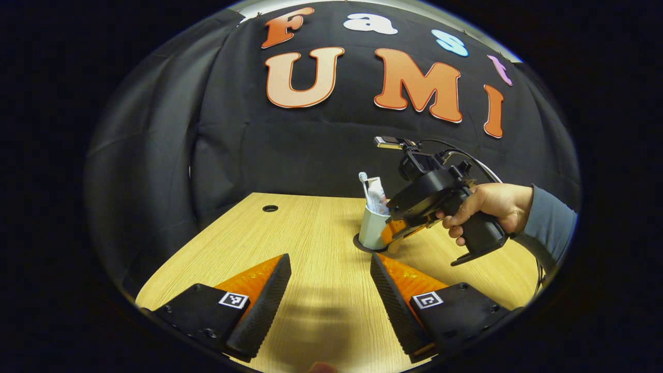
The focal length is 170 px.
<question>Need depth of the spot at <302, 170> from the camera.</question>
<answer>Approximately 25in.</answer>
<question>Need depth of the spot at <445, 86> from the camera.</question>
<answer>Approximately 18in.</answer>
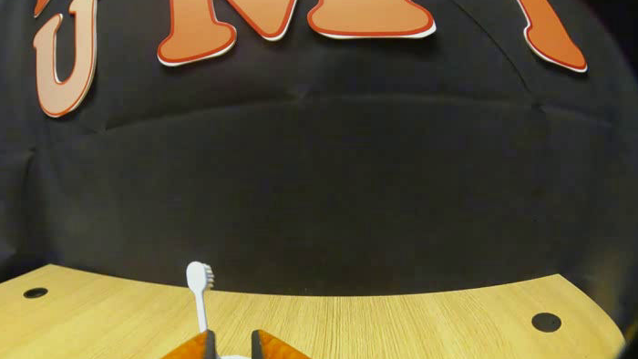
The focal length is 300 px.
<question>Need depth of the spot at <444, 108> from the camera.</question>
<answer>Approximately 13in.</answer>
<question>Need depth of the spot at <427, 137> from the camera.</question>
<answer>Approximately 13in.</answer>
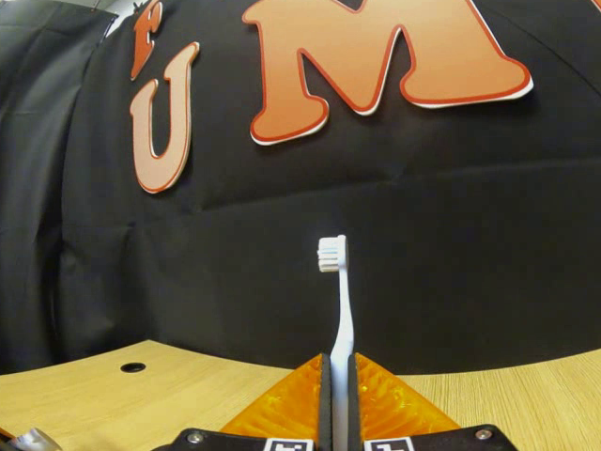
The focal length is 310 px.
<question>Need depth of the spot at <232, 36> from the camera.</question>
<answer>Approximately 16in.</answer>
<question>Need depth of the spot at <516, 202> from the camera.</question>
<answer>Approximately 10in.</answer>
